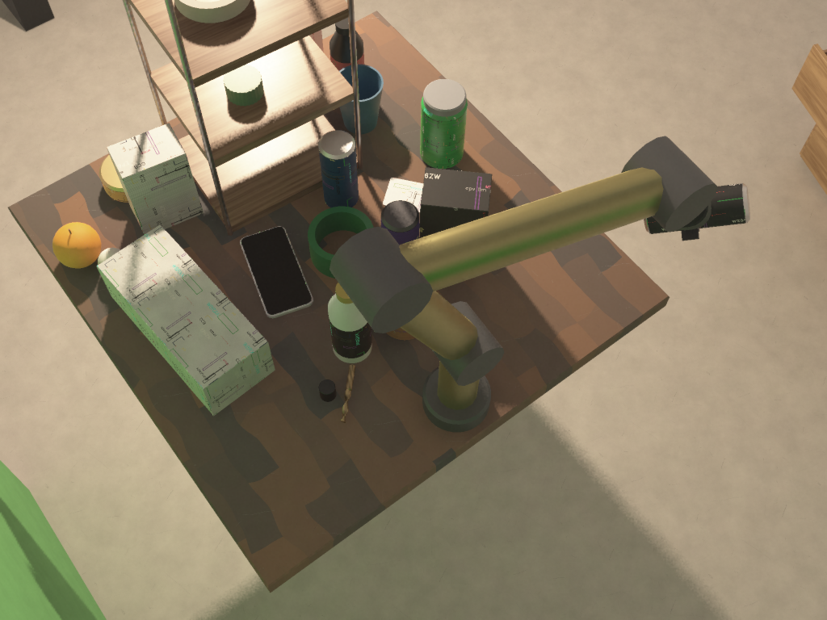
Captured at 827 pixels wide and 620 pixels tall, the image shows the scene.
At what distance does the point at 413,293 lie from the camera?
36.88 inches

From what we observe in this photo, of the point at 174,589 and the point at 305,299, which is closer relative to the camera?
the point at 305,299

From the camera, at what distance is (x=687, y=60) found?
283.6 centimetres

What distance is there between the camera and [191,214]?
1.503 meters

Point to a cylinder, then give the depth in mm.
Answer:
(327, 390), 1344 mm

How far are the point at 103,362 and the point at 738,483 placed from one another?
148.2 cm

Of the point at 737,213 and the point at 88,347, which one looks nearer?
the point at 737,213

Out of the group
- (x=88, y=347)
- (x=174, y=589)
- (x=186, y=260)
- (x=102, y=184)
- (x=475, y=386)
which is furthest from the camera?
(x=88, y=347)

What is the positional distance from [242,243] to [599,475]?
43.29 inches

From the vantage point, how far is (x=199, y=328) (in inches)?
51.95

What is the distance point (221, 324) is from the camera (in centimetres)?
132.3

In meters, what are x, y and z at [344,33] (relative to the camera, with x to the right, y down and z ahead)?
(-0.105, -0.420, 1.511)

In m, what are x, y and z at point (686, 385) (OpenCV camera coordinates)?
(0.640, 0.177, 2.328)

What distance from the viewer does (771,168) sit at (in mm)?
2647

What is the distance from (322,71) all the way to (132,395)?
1.148m

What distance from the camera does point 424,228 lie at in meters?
1.382

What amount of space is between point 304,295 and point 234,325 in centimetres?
14.6

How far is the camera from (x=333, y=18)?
127.4 cm
